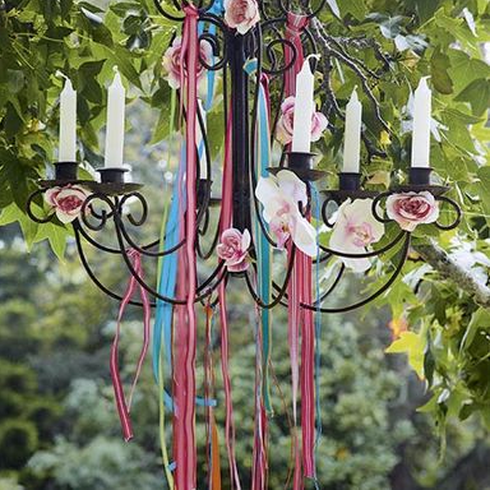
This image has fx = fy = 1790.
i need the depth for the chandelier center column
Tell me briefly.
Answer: Estimated at 2.4 m.
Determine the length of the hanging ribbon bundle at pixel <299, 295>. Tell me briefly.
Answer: 0.6 m or so.
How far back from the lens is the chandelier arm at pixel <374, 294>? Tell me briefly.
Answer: Around 2.5 m.
